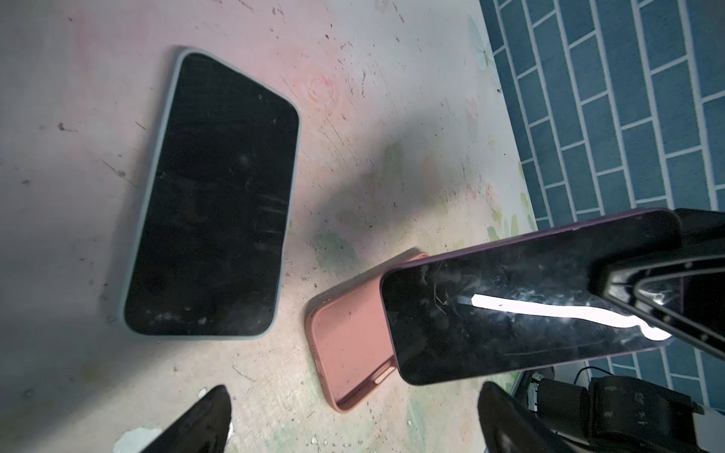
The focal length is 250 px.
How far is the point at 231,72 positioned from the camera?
0.153 metres

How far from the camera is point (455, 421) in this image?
27.2cm

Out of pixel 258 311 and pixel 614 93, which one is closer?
pixel 258 311

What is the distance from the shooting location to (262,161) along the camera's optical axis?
0.160 metres

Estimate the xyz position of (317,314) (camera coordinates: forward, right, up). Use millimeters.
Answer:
(178, -25, -44)

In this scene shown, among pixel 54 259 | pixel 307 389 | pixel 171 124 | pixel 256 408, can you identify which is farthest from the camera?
pixel 307 389

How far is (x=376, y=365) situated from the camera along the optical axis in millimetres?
213

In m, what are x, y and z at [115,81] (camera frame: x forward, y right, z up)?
(0.128, -0.119, 0.079)

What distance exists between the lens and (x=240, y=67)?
17.0 cm

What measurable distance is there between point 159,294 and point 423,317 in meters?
0.131

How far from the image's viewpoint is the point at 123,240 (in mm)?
123

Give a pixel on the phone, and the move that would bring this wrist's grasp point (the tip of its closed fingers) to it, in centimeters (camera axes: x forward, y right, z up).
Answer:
[510, 313], offset (3.3, 8.0, 2.0)

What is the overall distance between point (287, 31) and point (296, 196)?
0.399 ft

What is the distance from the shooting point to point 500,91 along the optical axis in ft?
1.524

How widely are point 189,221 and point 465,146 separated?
0.353 meters

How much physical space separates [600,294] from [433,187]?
19.6 centimetres

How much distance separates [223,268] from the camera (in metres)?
0.140

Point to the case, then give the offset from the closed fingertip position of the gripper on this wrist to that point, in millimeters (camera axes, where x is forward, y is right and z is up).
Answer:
[344, 344], offset (102, -5, -19)
